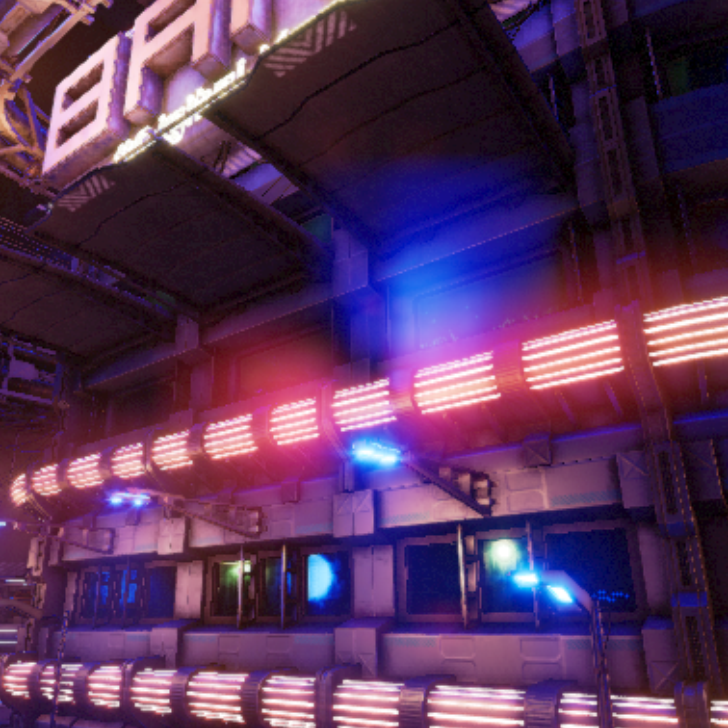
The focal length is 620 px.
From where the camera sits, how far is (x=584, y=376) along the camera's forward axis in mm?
8293

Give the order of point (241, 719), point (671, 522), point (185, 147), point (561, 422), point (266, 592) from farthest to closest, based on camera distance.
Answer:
point (185, 147) → point (266, 592) → point (241, 719) → point (561, 422) → point (671, 522)

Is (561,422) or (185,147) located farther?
(185,147)

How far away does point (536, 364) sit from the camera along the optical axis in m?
8.59

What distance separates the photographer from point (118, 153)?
1775cm

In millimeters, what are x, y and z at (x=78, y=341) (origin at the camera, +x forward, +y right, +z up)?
(16758, -7521, 535)

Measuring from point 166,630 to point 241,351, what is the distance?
6.30 m

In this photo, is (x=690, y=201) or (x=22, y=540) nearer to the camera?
(x=690, y=201)

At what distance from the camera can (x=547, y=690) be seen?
24.0 feet

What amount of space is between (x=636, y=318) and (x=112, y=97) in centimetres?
1566

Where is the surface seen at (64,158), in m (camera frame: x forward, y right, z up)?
(18.37, -8.48, 5.79)

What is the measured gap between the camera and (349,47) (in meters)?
8.11

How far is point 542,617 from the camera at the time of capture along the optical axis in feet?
28.8

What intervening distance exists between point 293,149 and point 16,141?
22.0 meters

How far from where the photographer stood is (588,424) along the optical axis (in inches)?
350

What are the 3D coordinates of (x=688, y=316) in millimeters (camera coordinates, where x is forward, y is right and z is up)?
(7636, 4114, 582)

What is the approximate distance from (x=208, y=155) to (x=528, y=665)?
1366 centimetres

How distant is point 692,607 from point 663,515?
112 centimetres

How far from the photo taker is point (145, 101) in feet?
54.4

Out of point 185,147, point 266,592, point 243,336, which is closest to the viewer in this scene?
point 266,592

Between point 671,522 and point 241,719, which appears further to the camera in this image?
point 241,719

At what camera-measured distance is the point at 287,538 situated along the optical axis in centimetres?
1160

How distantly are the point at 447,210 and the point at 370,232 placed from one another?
5.01ft
